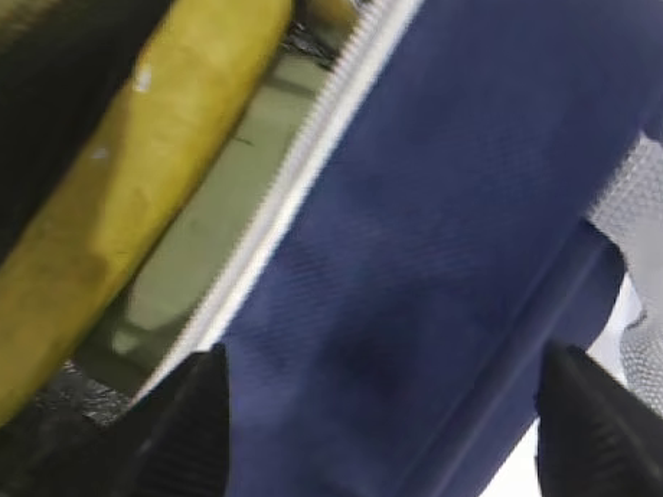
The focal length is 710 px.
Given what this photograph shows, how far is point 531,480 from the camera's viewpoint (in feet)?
0.943

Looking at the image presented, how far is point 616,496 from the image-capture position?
0.279 ft

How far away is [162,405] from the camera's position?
0.097 metres

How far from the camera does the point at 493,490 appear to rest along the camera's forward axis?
0.291m

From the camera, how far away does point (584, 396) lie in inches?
3.80

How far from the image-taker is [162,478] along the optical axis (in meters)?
0.091

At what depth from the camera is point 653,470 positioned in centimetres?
7.9

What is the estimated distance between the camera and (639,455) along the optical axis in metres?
0.082

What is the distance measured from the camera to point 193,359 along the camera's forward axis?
0.112m
